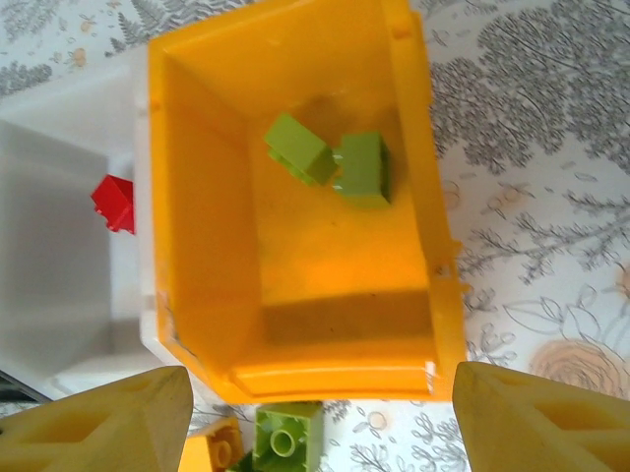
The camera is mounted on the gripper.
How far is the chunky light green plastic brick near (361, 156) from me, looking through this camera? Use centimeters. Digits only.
18.6
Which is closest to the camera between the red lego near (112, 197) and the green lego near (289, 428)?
green lego
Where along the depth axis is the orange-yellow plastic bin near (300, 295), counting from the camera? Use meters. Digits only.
0.221
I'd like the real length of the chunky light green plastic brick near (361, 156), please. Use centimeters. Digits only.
3.6
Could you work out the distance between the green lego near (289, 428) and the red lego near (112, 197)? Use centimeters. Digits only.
17.3
